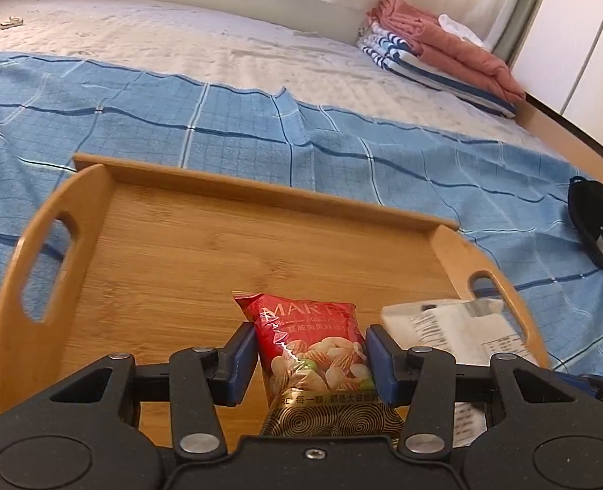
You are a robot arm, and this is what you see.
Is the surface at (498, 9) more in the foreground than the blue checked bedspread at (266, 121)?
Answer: No
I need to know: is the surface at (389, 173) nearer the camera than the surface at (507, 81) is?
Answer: Yes
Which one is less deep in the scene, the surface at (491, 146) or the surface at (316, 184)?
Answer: Looks like the surface at (316, 184).
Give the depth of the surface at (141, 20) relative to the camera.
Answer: I'd estimate 83.7 centimeters.
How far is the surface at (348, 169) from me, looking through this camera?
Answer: It's 43.2 centimeters away.
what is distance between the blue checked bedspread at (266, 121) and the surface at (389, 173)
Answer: Around 17.0 centimeters, point to point.
